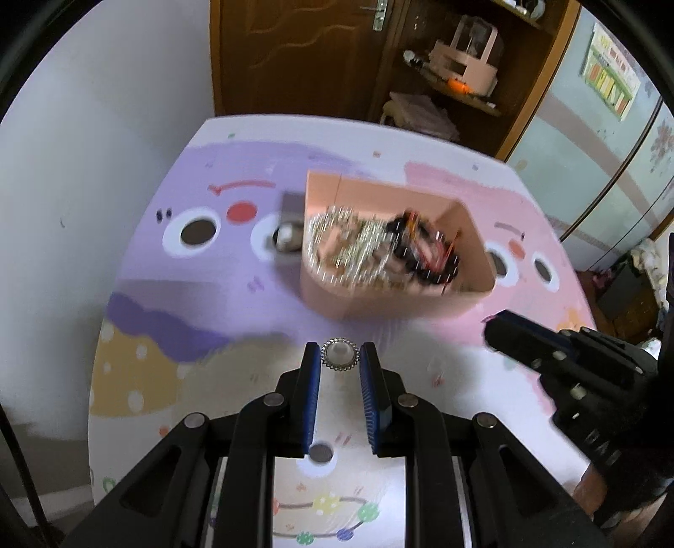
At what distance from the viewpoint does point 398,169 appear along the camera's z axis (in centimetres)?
34.6

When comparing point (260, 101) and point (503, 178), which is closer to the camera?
point (503, 178)

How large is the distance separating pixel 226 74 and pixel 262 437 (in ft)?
5.071

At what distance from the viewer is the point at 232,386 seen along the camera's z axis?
0.575 ft

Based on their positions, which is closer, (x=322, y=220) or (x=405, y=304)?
(x=405, y=304)

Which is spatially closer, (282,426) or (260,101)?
(282,426)

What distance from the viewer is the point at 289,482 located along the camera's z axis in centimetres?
14.6

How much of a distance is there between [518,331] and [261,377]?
0.575ft

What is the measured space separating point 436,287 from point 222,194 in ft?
0.841

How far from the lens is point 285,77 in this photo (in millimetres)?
993

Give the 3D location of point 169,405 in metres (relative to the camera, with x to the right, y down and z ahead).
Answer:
(-0.129, 0.093, 0.156)

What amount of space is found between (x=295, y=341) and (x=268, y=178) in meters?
0.206

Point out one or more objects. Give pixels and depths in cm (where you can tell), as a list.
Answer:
- round pearl brooch (339, 355): 13.0 cm
- peach box (379, 295): 18.2 cm
- silver chain (350, 240)
- pale ball (287, 235): 21.3 cm
- table (190, 295): 20.5 cm

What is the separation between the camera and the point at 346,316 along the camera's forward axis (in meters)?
0.212

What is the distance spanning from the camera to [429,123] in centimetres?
91.8

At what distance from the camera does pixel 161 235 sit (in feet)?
0.757

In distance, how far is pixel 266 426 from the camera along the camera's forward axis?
68mm

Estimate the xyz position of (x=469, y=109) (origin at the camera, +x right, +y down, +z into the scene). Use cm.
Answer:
(58.6, -76.8, 82.0)
